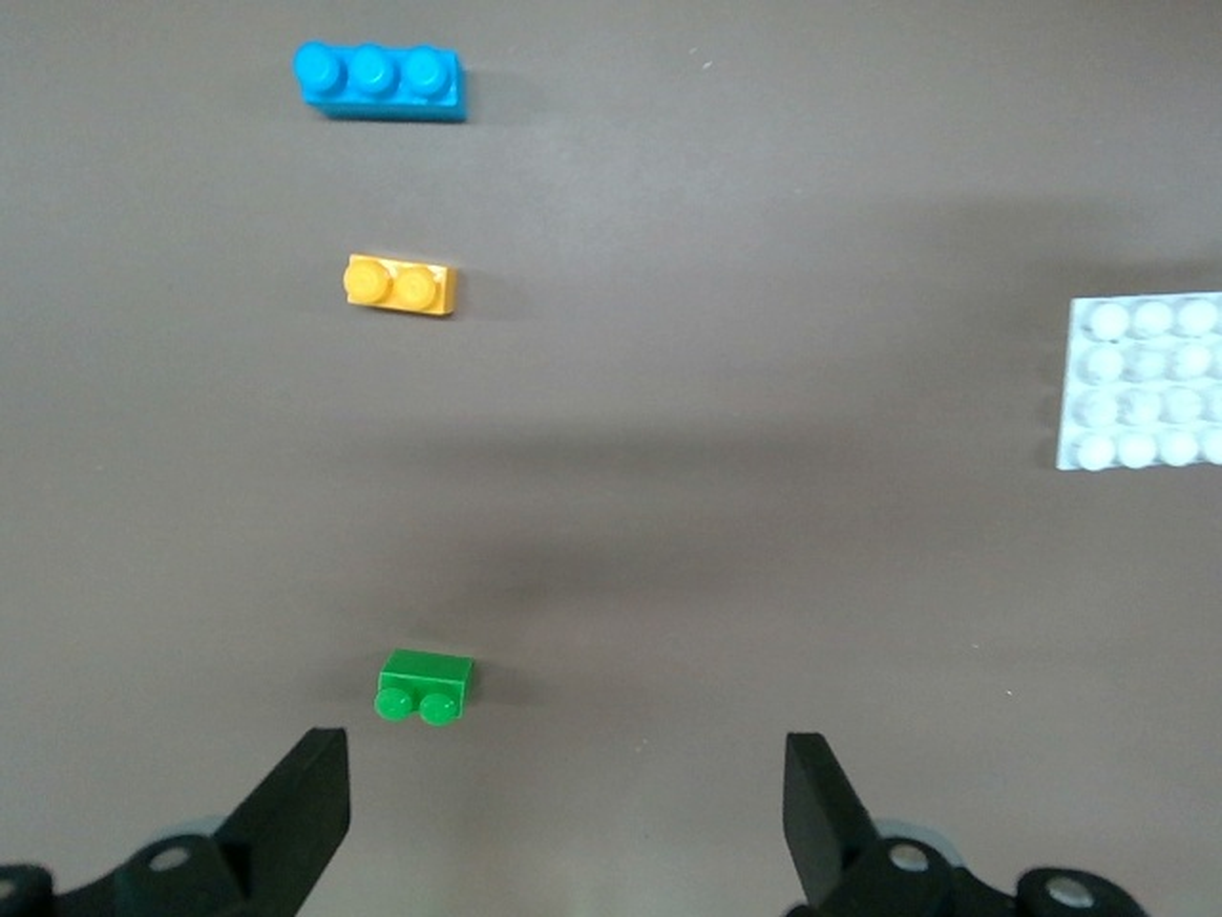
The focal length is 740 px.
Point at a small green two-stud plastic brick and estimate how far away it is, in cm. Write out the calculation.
Pixel: (417, 682)
Opposite edges: (379, 682), (464, 693)
Size in the image = √((464 - 379)² + (693 - 682)²) = 86 px
Real size ≈ 6.3 cm
Distance from the camera = focal length × real size / size in the image = 740 × 6.3 / 86 = 54.2 cm
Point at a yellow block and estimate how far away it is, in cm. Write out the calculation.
Pixel: (375, 281)
Opposite edges: (344, 277), (453, 293)
Size in the image = √((453 - 344)² + (293 - 277)²) = 110 px
Real size ≈ 6.8 cm
Distance from the camera = focal length × real size / size in the image = 740 × 6.8 / 110 = 45.7 cm
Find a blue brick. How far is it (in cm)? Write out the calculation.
Pixel: (371, 81)
Opposite edges: (298, 79), (462, 85)
Size in the image = √((462 - 298)² + (85 - 79)²) = 164 px
Real size ≈ 9.5 cm
Distance from the camera = focal length × real size / size in the image = 740 × 9.5 / 164 = 42.9 cm
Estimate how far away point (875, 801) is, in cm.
61.8
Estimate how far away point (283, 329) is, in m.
0.516
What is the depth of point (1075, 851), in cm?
63.6
